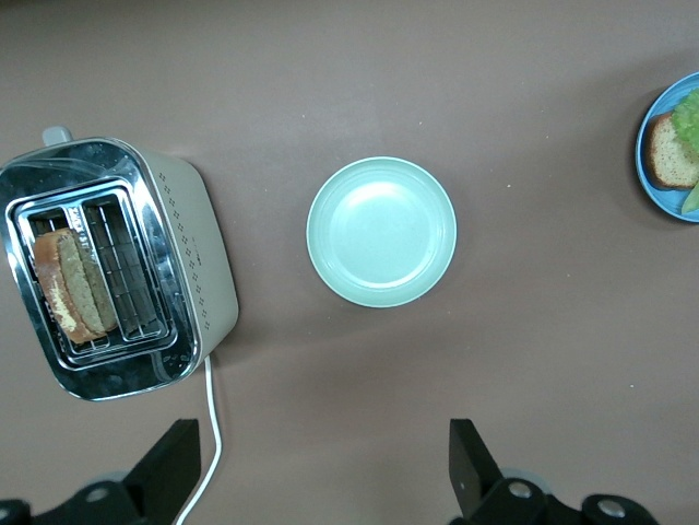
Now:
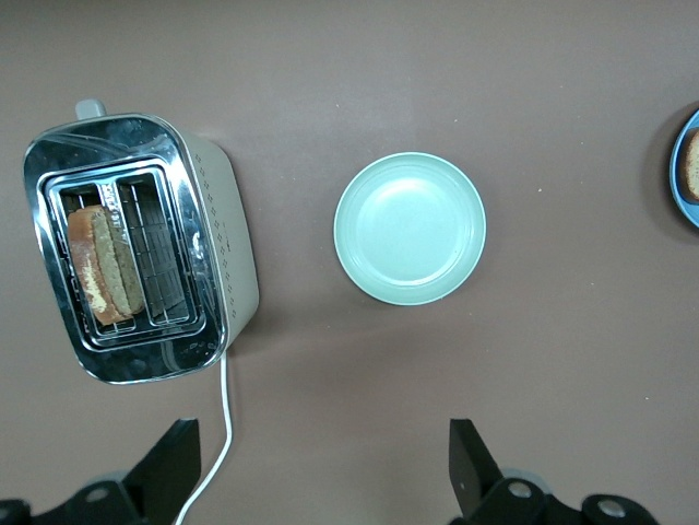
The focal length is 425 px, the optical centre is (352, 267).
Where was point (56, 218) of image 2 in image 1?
[26, 243]
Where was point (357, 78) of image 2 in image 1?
[321, 88]
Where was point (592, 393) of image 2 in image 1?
[576, 383]
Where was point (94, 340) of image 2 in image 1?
[71, 359]
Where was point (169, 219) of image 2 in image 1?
[135, 237]
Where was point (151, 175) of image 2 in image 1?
[115, 196]
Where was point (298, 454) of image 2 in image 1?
[288, 460]
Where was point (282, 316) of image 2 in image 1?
[263, 325]
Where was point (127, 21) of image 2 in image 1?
[94, 48]
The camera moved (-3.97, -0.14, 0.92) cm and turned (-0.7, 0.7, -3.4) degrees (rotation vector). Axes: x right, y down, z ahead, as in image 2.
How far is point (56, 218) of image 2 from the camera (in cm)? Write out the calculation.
Same point in image 1: (26, 243)
Lens distortion: small
With the camera's turn undone = (26, 243) rotated by (0.7, -0.7, 3.4) degrees = (20, 218)
Shift in x = 20 − 56 = -36 px
Pixels from centre = 20 − 352 = -332 px
Depth = (focal length × move right − pixels from centre × move ahead) / shift = (425 × (-3.97) − (-332) × 0.92) / (-36) = (-1687.25 − (-305.44)) / (-36) = -1381.81 / (-36) = 38.4 cm
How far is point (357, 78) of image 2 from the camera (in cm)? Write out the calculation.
Same point in image 1: (321, 88)
Lens distortion: small
With the camera's turn undone = (321, 88) rotated by (0.7, -0.7, 3.4) degrees = (326, 80)
Shift in x = 326 − 357 = -31 px
Pixels from centre = 326 − 352 = -26 px
Depth = (focal length × move right − pixels from centre × move ahead) / shift = (425 × (-3.97) − (-26) × 0.92) / (-31) = (-1687.25 − (-23.92)) / (-31) = -1663.33 / (-31) = 53.7 cm
